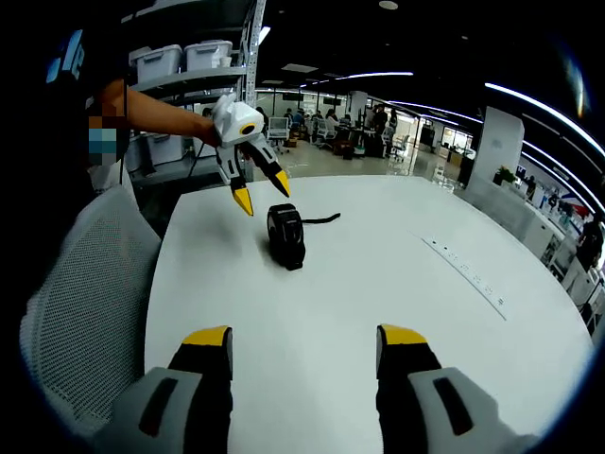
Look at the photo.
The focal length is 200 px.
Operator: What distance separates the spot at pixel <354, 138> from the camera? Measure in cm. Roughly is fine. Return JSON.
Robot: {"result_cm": 447}
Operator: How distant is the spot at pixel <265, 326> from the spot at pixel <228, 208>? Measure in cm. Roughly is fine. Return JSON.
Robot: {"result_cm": 35}
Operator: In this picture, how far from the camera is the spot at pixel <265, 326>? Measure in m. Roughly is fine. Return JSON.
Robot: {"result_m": 0.23}
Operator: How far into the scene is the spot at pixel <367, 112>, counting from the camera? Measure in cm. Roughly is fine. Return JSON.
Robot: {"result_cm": 465}
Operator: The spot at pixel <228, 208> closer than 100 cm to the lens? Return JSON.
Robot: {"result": true}
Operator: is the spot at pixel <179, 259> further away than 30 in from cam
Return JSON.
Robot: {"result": false}
